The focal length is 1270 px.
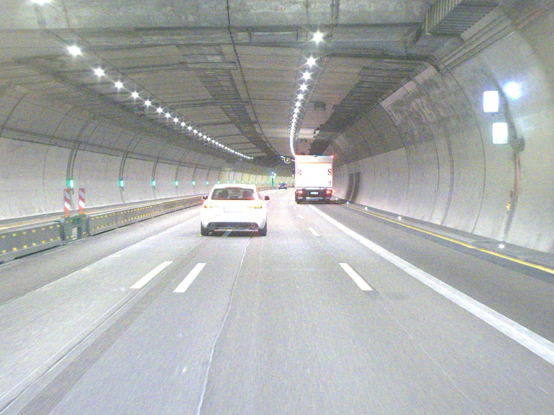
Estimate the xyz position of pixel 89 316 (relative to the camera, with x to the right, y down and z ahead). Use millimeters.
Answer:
(-2079, 1207, 14144)

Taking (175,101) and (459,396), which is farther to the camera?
(175,101)

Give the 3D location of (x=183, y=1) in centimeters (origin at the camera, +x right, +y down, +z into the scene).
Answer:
(-222, -487, 3021)

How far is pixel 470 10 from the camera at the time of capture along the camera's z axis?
26.5 m

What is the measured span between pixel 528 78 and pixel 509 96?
2.25m

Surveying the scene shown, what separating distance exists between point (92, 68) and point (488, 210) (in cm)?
1299

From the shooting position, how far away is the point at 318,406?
28.3 ft

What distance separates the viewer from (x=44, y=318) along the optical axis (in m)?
14.1

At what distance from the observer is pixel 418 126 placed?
5161 centimetres

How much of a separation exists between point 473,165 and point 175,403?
3171cm

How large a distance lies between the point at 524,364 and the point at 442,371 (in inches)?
34.2

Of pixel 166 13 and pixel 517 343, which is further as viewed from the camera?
pixel 166 13

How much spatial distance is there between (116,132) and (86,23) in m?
38.4

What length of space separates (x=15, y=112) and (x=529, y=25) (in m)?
23.6

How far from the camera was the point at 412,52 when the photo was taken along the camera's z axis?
116ft

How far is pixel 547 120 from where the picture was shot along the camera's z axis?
27.9 m

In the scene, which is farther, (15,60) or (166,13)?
(15,60)

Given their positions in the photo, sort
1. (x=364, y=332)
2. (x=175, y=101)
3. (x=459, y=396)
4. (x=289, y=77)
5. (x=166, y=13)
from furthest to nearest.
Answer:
(x=175, y=101) > (x=289, y=77) > (x=166, y=13) > (x=364, y=332) > (x=459, y=396)

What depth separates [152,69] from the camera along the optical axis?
41896 mm

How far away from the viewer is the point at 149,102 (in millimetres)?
57671

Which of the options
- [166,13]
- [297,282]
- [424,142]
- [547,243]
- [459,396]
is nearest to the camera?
[459,396]

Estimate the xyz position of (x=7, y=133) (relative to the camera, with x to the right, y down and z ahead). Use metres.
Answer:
(-9.41, -2.58, 44.43)

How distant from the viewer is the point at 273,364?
10703 millimetres
